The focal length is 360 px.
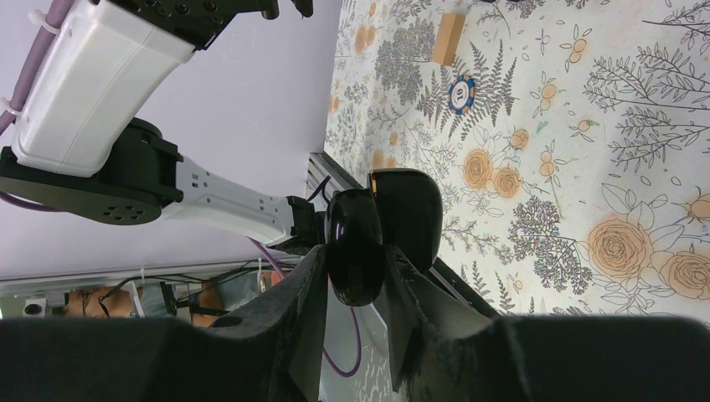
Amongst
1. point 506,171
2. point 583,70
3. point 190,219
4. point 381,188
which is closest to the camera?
point 381,188

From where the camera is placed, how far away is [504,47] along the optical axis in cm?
32.4

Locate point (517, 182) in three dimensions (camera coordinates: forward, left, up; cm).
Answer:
(31.4, -13.8, 1.9)

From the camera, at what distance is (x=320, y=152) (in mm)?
894

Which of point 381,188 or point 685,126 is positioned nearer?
point 381,188

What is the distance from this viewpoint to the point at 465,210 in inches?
14.81

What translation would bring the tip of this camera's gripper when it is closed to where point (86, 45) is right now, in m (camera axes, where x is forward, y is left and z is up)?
(0.056, 0.155, 0.110)

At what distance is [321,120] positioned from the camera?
2.829ft

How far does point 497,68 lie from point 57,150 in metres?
0.370

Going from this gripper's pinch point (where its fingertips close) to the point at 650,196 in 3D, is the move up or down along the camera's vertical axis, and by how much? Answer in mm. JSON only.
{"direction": "up", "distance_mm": 24}

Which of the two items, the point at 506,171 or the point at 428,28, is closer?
the point at 506,171

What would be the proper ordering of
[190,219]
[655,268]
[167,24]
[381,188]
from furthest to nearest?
[190,219]
[655,268]
[167,24]
[381,188]

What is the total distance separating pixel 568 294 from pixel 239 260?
825 mm

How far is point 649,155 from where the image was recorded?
221 mm

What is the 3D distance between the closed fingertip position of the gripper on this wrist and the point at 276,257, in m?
0.748

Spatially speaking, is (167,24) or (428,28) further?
(428,28)

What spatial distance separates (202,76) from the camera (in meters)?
0.728

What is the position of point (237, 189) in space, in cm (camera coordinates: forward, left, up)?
(45.3, 15.2, 1.9)

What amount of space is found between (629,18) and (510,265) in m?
0.201

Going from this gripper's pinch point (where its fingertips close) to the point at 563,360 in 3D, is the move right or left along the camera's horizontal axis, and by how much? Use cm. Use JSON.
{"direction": "right", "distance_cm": 1.8}

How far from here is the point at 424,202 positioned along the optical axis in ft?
0.470

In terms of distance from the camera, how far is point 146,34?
202 mm

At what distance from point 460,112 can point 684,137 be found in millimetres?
200

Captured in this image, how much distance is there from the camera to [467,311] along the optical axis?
0.078 metres

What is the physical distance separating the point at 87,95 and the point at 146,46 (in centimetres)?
6.4

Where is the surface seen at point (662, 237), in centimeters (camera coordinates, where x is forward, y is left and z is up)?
(21.5, -18.3, -1.9)

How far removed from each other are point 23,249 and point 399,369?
95.5 centimetres
